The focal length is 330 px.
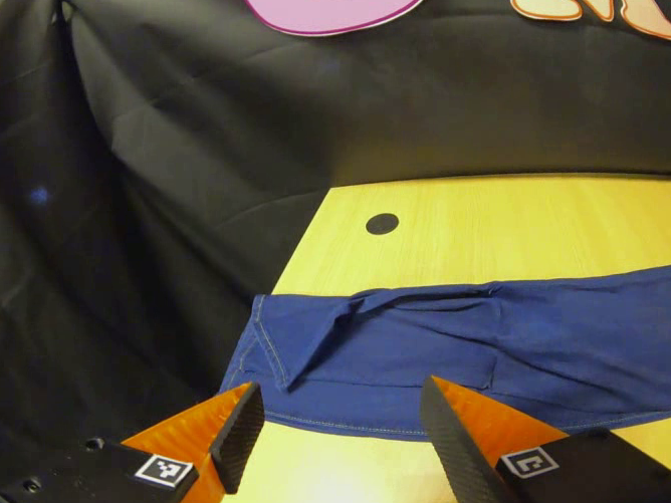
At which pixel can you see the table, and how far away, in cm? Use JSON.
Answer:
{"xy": [547, 221], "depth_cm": 35.4}

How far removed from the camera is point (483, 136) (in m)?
0.391

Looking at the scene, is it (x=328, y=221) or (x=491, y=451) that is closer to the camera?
(x=491, y=451)

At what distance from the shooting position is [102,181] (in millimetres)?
551

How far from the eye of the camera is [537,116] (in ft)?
1.102

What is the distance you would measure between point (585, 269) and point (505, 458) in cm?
32.6

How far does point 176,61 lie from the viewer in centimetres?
37.6

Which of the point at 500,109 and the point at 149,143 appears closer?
the point at 500,109

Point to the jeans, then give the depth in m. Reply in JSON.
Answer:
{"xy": [547, 341], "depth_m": 0.227}

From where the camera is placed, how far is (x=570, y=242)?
31.8cm

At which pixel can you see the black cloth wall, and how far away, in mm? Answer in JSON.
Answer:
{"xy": [95, 191], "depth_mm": 538}

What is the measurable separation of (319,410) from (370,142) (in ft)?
1.333

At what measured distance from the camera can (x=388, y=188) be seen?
510 millimetres

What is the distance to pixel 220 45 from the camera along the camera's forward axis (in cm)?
35.0

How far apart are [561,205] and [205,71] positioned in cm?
56.3

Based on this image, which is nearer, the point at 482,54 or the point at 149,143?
the point at 482,54

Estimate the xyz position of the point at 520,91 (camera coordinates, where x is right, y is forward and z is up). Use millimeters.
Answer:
(241, 319, 238)

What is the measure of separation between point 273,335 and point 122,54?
58.8cm

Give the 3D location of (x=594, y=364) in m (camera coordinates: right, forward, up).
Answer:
(0.221, 0.191, -0.108)

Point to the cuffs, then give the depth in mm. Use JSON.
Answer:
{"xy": [266, 346], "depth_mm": 321}

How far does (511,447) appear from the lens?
0.226 feet
